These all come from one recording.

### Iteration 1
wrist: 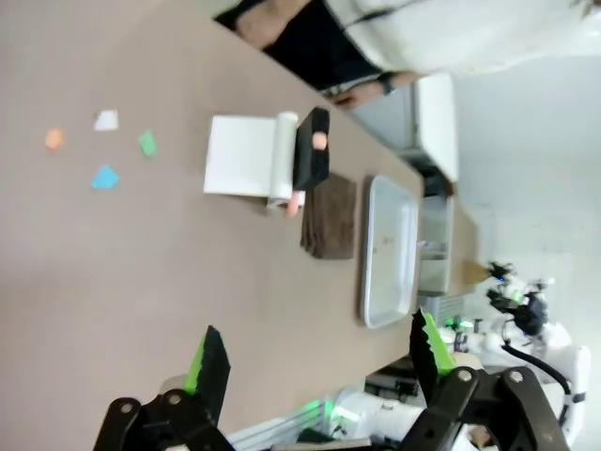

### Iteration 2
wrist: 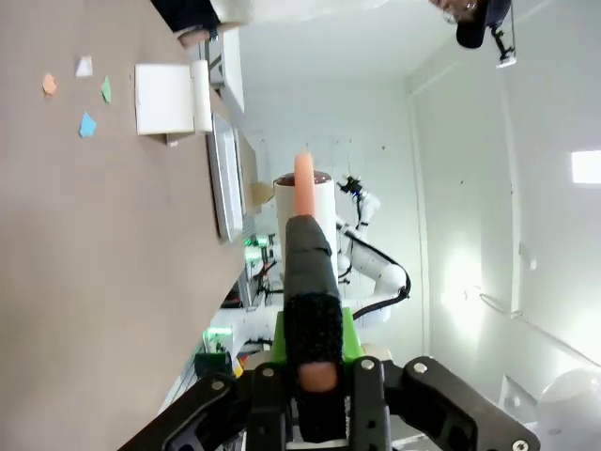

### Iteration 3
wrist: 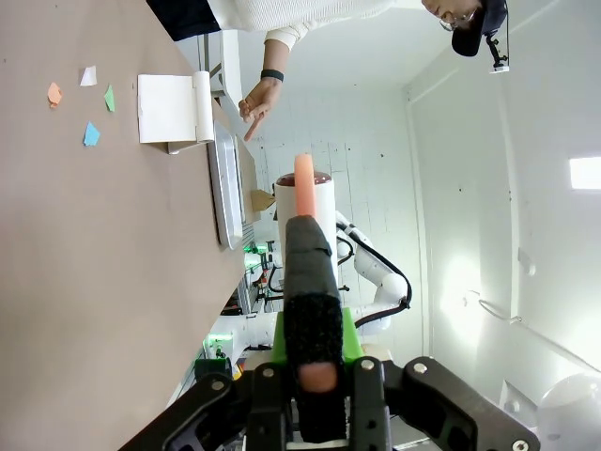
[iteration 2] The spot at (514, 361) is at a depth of 2310 mm.
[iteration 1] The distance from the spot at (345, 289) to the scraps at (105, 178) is 526 mm.
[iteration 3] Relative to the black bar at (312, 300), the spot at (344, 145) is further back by 4212 mm.
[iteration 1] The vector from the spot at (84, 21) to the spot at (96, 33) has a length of 24 mm.
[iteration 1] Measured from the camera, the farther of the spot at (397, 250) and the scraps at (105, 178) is the spot at (397, 250).
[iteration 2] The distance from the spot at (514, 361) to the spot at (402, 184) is 2661 mm.
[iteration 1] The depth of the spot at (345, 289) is 713 mm.
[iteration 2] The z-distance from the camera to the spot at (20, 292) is 179 mm.
